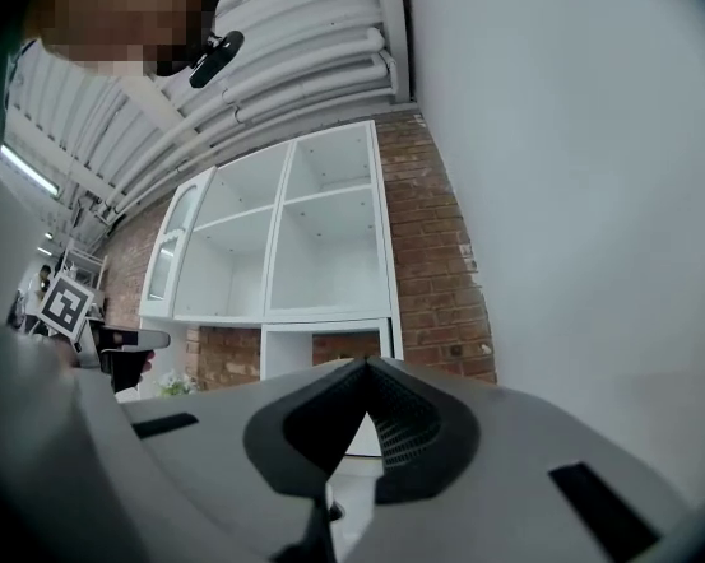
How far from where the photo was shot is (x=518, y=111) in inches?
9.63

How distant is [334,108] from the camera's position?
104.9cm

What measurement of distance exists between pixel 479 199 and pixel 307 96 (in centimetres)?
118.3

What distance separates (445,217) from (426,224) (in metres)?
0.090

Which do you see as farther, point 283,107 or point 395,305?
point 283,107

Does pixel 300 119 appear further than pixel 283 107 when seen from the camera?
Yes

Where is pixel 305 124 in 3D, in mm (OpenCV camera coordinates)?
(-361, -1124, 1125)

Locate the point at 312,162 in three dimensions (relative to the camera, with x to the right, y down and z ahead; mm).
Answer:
(-169, -484, 701)

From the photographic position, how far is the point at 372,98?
1013 millimetres

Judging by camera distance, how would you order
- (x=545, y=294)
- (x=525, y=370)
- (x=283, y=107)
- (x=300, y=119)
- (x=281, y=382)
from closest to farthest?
(x=281, y=382), (x=545, y=294), (x=525, y=370), (x=283, y=107), (x=300, y=119)

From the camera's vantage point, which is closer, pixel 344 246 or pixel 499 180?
pixel 499 180

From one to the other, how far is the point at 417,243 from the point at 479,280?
0.272m

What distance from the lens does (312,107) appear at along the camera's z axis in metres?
0.948

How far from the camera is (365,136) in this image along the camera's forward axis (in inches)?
23.36

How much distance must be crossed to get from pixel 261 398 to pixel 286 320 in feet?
1.203

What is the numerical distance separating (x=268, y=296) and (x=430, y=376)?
1.413 ft

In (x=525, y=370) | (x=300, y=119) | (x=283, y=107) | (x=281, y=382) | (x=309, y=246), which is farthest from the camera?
(x=300, y=119)

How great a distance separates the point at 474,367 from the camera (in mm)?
544

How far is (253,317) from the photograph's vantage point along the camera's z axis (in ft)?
1.439

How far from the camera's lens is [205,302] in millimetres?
666

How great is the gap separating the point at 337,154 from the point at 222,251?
0.635 meters

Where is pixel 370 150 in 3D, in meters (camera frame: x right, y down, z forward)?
(0.048, -0.386, 0.496)

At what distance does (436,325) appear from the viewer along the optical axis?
61.7 cm
